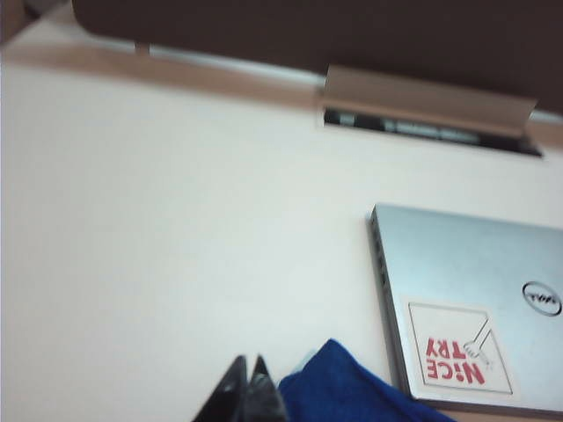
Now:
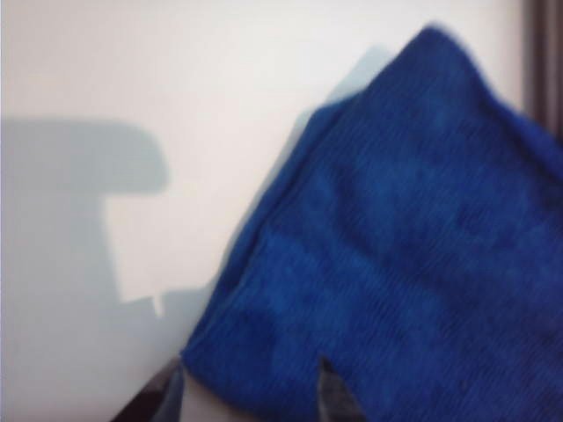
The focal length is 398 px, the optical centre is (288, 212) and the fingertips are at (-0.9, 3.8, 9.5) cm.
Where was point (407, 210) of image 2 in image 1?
out of view
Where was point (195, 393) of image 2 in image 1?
out of view
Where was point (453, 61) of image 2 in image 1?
[340, 353]
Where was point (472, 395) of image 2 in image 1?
out of view
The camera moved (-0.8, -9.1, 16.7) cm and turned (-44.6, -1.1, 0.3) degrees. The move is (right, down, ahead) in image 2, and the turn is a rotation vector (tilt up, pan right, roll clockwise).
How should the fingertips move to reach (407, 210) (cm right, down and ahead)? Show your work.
In image 1: out of view, so can't triangulate
Estimated depth: about 14.6 cm
Right of the camera = (x - centre x) * depth / focal length = (407 - 288) * 14.6 / 398 = 4.4 cm
Down from the camera = (y - centre y) * depth / focal length = (210 - 212) * 14.6 / 398 = -0.1 cm
Offset = (right, down, depth) - fingertips = (4.4, -0.1, 14.6) - (-0.9, 3.8, 9.5) = (5.3, -3.9, 5.1) cm
Is that point where the fingertips would close? no
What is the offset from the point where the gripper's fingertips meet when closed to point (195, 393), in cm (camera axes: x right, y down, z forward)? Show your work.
In image 1: out of view, so can't triangulate
Estimated depth: about 14.9 cm
Right of the camera = (x - centre x) * depth / focal length = (195 - 288) * 14.9 / 398 = -3.5 cm
Down from the camera = (y - centre y) * depth / focal length = (393 - 212) * 14.9 / 398 = 6.8 cm
Offset = (right, down, depth) - fingertips = (-3.5, 6.8, 14.9) - (-0.9, 3.8, 9.5) = (-2.6, 3.0, 5.4) cm
Is that point where the fingertips would close? no
